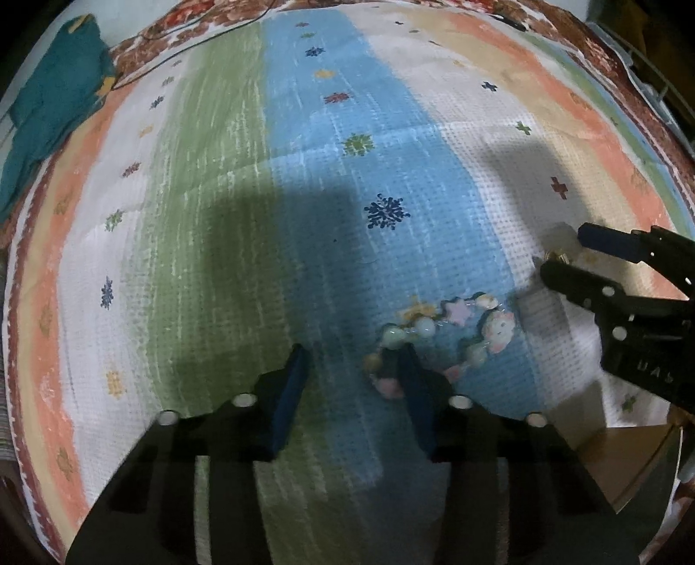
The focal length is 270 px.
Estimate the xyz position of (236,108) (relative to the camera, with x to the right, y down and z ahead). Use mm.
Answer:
(-98, -151, 173)

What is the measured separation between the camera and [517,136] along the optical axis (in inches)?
6.16

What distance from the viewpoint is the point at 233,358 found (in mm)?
115

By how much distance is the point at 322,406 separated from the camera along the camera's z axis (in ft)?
0.360

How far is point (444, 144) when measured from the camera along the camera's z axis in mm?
153

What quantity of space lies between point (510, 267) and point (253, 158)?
0.562ft

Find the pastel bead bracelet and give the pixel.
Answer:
[451, 334]

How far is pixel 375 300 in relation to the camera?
0.126 meters

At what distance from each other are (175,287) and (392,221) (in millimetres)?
126

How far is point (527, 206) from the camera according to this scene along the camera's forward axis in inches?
5.46

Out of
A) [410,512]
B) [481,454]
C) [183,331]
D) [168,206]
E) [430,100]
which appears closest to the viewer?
[481,454]

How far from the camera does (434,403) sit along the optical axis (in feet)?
0.241

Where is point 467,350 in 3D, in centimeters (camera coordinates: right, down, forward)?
(5.6, 3.1, 11.8)

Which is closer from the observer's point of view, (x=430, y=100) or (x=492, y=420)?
(x=492, y=420)

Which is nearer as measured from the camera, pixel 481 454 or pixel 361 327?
pixel 481 454

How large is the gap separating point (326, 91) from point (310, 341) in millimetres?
191

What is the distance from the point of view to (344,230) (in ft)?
0.450

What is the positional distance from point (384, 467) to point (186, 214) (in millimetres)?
179
